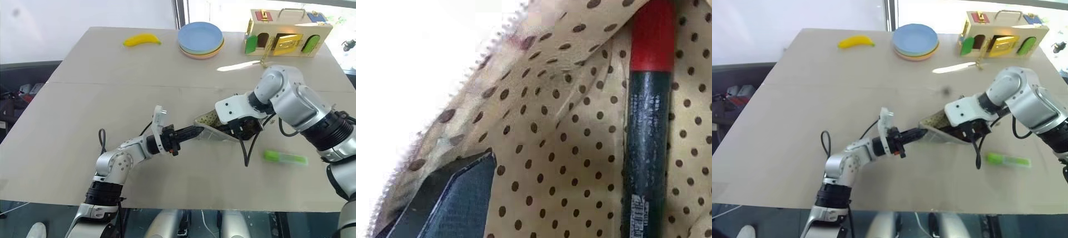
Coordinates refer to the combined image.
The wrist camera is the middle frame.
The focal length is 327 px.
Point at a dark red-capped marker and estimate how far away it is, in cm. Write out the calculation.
Location: (645, 137)
Edges: (627, 130), (668, 133)
Size in the image = √((668 − 627)² + (133 − 130)²) = 41 px
Physical size ≈ 1.6 cm
Distance from the camera = focal length × physical size / size in the image = 327 × 1.6 / 41 = 12.8 cm
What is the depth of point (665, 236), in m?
0.138
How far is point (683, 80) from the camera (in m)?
0.127
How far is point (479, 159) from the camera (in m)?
0.086
